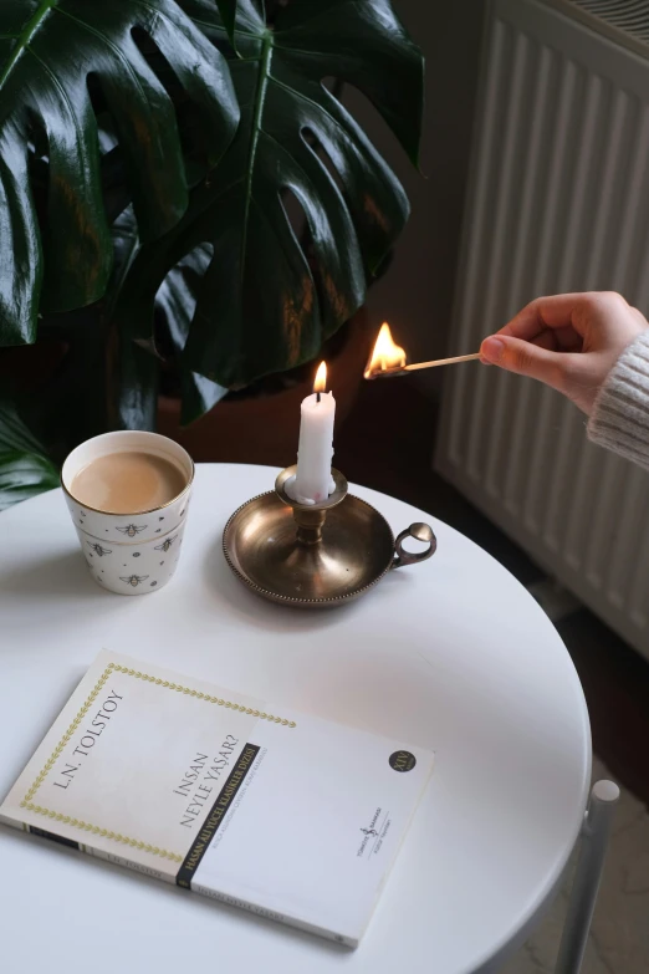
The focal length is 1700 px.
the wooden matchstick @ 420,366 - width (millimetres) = 3
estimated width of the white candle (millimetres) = 21
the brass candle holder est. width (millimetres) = 90
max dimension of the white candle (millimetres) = 88
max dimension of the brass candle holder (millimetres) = 138
